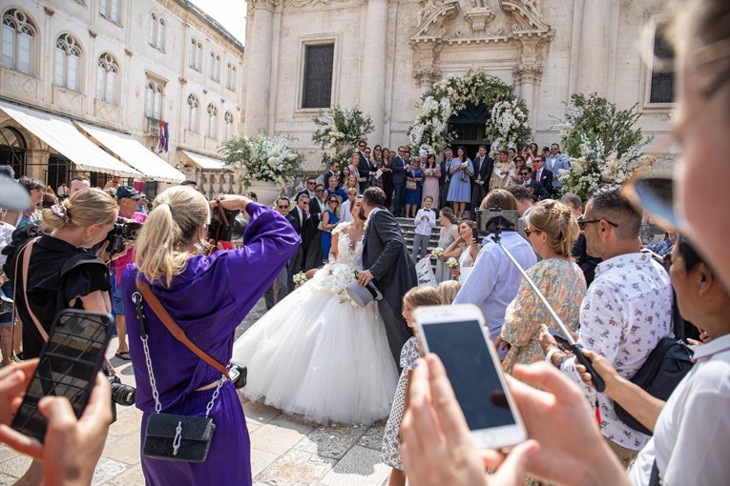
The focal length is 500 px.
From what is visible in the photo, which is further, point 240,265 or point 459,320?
point 240,265

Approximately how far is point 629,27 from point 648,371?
50.2 ft

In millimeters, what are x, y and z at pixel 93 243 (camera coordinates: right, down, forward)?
(-1765, 3, 3266)

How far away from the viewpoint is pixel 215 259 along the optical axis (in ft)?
8.40

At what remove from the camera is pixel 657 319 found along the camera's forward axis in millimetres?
2473

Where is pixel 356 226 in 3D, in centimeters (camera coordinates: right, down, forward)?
(-11, -21, 630)

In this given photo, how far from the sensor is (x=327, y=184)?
1353 centimetres

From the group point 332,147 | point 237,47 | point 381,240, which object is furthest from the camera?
point 237,47

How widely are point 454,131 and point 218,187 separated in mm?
8338

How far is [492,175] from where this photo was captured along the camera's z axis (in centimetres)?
1290

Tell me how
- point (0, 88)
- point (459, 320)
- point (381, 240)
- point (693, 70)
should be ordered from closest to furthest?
point (693, 70)
point (459, 320)
point (381, 240)
point (0, 88)

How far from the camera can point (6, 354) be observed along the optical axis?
5219 mm

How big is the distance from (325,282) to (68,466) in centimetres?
477

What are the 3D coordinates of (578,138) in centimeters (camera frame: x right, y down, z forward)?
(485, -237, 1138)

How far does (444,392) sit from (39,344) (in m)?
3.25

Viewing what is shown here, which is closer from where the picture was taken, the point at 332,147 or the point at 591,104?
the point at 591,104

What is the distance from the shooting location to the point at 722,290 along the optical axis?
4.89 ft

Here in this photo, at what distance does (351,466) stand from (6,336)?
13.2 ft

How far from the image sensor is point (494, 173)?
12758mm

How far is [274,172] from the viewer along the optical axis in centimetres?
1393

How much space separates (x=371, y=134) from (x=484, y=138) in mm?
3678

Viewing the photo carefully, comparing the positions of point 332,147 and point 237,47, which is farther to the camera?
point 237,47

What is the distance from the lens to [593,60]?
47.7 feet
